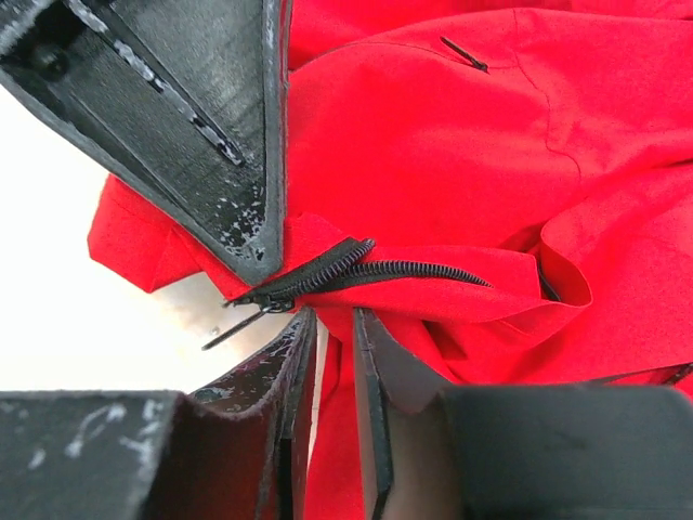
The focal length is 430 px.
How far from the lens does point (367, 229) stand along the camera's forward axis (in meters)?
0.230

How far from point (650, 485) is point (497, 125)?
0.254m

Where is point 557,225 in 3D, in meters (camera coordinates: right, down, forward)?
(0.123, -0.022, 0.246)

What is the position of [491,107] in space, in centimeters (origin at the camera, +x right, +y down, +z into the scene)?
(8.8, -9.5, 25.7)

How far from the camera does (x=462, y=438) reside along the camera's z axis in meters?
0.035

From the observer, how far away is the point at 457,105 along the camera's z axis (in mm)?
248

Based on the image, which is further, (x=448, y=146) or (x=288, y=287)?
(x=448, y=146)

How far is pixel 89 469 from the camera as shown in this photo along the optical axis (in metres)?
0.031

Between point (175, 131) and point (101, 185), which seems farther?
point (101, 185)

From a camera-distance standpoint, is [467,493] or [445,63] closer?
[467,493]

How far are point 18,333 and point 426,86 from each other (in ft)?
0.782

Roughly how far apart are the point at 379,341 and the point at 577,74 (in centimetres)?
29.4

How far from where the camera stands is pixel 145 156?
0.356 feet

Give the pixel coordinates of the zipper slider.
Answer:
(260, 303)

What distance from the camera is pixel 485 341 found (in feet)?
0.608

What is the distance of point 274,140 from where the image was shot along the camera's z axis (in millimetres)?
109

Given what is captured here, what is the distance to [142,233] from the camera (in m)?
0.136

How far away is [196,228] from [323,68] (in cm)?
15.2
